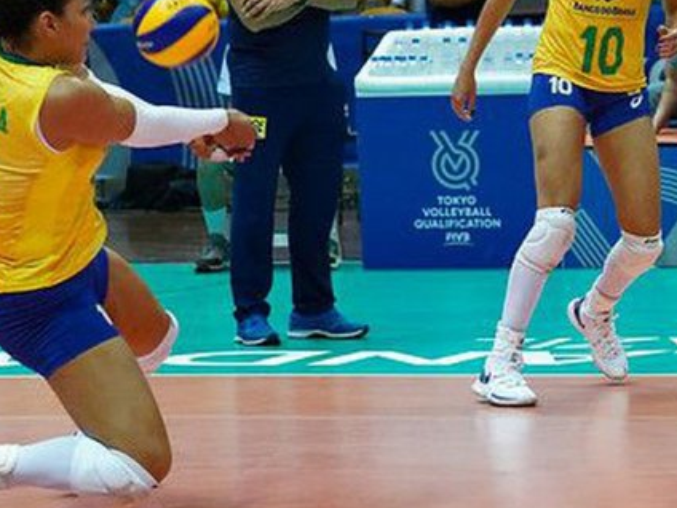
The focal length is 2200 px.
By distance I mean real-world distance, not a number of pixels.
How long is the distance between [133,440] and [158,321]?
730mm

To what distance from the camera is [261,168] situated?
904cm

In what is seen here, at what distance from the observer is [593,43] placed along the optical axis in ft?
24.2

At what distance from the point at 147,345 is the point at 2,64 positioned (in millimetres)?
1035

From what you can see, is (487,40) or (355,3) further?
(355,3)

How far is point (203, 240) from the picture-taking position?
44.2ft

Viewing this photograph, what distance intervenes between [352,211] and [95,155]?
921 cm

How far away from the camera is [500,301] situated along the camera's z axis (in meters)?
10.3

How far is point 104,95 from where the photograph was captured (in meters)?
5.49

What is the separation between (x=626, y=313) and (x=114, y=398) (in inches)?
175

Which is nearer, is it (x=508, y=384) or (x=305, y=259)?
(x=508, y=384)

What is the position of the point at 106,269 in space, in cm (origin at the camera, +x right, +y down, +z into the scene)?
(-63, 4, 597)

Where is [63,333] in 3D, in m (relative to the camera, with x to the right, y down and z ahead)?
(-0.70, 0.20, 5.61)

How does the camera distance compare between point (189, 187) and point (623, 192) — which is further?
point (189, 187)

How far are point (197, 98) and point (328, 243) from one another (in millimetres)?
5803

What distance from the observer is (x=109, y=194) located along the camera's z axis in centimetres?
1563

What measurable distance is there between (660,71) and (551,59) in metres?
4.76

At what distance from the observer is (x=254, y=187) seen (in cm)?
905

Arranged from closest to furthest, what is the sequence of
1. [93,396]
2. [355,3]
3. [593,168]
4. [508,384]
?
[93,396] < [508,384] < [355,3] < [593,168]

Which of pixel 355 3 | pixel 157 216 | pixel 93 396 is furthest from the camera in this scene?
pixel 157 216

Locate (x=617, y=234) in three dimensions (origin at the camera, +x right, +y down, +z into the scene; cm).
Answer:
(145, -10, 1139)

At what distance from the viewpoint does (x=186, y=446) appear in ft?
22.0

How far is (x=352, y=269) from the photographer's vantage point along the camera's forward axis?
39.0 ft
